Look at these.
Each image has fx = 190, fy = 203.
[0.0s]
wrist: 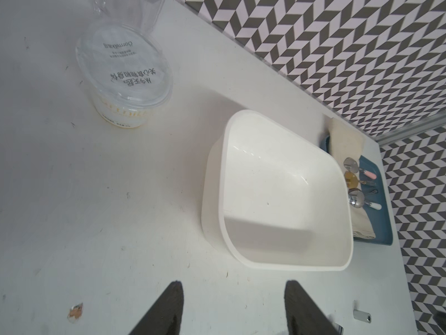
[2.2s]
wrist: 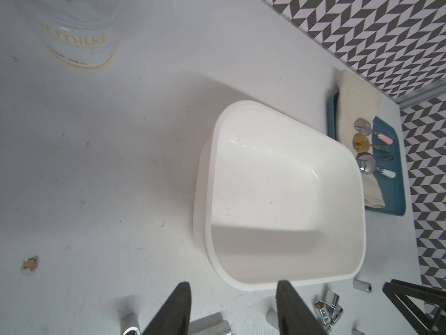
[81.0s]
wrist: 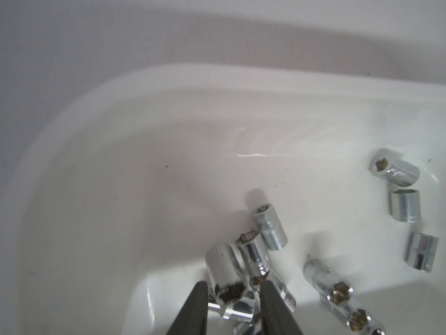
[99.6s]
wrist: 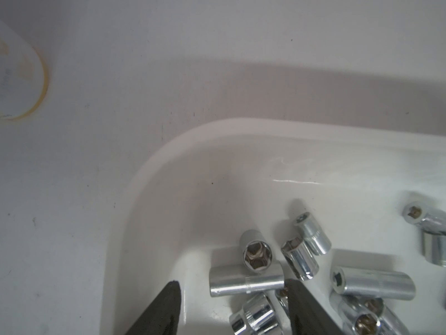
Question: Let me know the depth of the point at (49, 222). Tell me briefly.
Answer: 5.1 inches.

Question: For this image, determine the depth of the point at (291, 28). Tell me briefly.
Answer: Depth: 5.6 inches.

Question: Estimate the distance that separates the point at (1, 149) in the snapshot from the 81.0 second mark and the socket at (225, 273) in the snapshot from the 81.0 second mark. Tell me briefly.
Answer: 5.3 inches or so.

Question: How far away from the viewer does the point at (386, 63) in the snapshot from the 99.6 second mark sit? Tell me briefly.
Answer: Maybe 5.7 inches.

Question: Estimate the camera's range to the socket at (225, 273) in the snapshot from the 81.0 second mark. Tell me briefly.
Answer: Maybe 4.2 inches.

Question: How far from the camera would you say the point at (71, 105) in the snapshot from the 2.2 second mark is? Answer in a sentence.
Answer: Its depth is about 6.7 inches.

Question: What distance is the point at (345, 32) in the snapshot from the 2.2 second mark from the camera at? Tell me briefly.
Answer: About 16.7 inches.

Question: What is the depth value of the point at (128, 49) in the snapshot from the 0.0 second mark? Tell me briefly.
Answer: 6.9 inches or so.

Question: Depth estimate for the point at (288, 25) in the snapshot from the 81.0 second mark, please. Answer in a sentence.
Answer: That's 5.1 inches.

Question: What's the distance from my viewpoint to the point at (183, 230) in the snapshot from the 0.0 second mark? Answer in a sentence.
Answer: It's roughly 8.5 inches from the lens.

